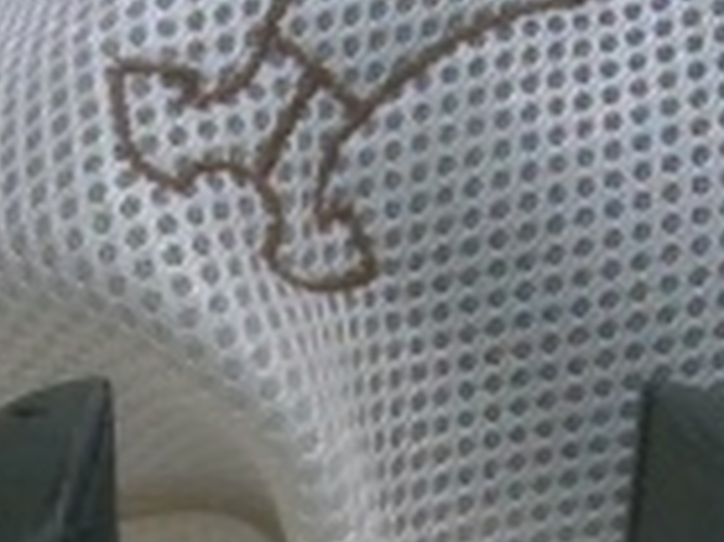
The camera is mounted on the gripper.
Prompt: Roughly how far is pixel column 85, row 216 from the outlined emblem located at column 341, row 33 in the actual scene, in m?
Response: ~0.039 m.

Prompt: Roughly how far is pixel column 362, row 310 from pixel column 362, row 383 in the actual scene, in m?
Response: ~0.008 m.

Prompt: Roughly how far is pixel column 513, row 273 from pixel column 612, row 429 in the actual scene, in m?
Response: ~0.020 m.

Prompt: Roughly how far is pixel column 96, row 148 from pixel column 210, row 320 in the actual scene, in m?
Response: ~0.032 m.

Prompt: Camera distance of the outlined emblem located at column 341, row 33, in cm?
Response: ~13.9 cm.

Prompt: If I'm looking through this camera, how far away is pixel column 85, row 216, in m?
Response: ~0.122 m.

